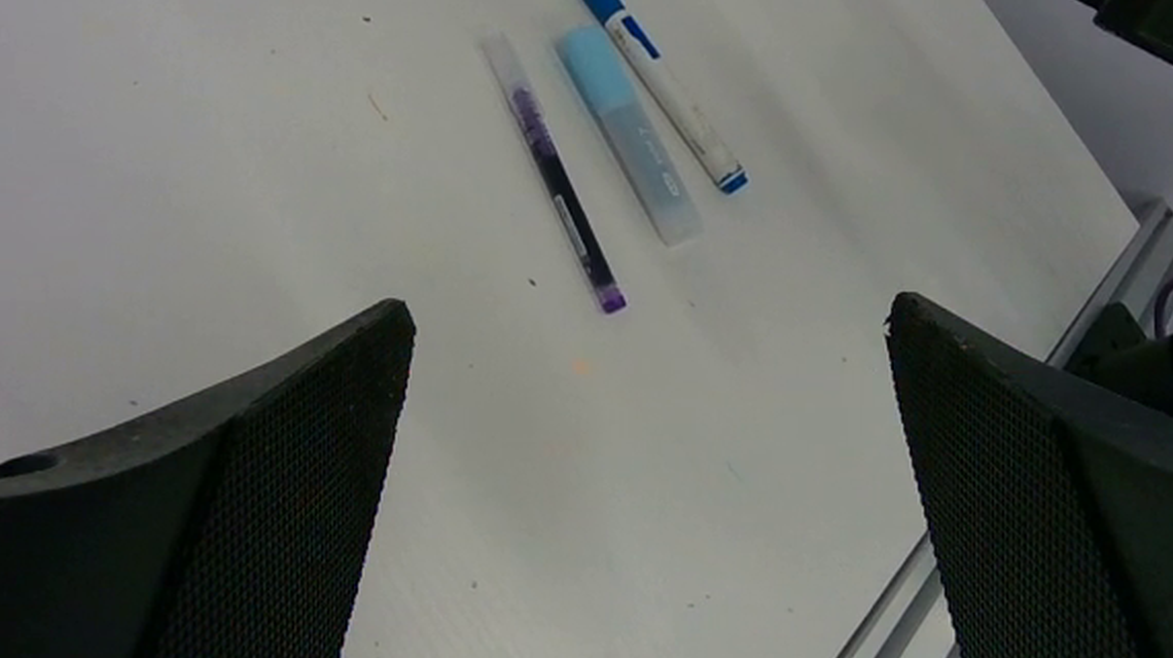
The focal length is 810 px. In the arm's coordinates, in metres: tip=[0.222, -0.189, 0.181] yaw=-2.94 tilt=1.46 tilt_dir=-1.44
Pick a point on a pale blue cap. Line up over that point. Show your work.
Pale blue cap: pixel (589, 56)
Spot straight below the gripper: (386, 497)
Error right in the image ≈ 0.059 m
Error up in the image ≈ 0.215 m
Image right, in the arm's axes = (cos(yaw), sin(yaw)) = (cos(-2.94), sin(-2.94)) = (-0.980, -0.200)
Image up, in the arm's axes = (-sin(yaw), cos(yaw)) = (0.200, -0.980)
Move = error right × image right + error up × image up = 0.059 × (-0.980, -0.200) + 0.215 × (0.200, -0.980) = (-0.015, -0.223) m
New position = tip + move = (0.222, -0.189) + (-0.015, -0.223) = (0.207, -0.412) m
Distance to move = √((-0.015)² + (-0.223)²) = 0.224 m
Lined up before moving (within 0.02 m)? 0.224 ≥ 0.02, so no
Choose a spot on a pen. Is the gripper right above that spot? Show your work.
Pen: pixel (499, 50)
Spot straight below the gripper: (386, 497)
Error right in the image ≈ 0.017 m
Error up in the image ≈ 0.209 m
Image right, in the arm's axes = (cos(yaw), sin(yaw)) = (cos(-2.94), sin(-2.94)) = (-0.980, -0.200)
Image up, in the arm's axes = (-sin(yaw), cos(yaw)) = (0.200, -0.980)
Move = error right × image right + error up × image up = 0.017 × (-0.980, -0.200) + 0.209 × (0.200, -0.980) = (0.025, -0.208) m
New position = tip + move = (0.222, -0.189) + (0.025, -0.208) = (0.247, -0.397) m
Distance to move = √(0.025² + (-0.208)²) = 0.209 m
Lined up (within 0.02 m)? 0.209 ≥ 0.02, so no
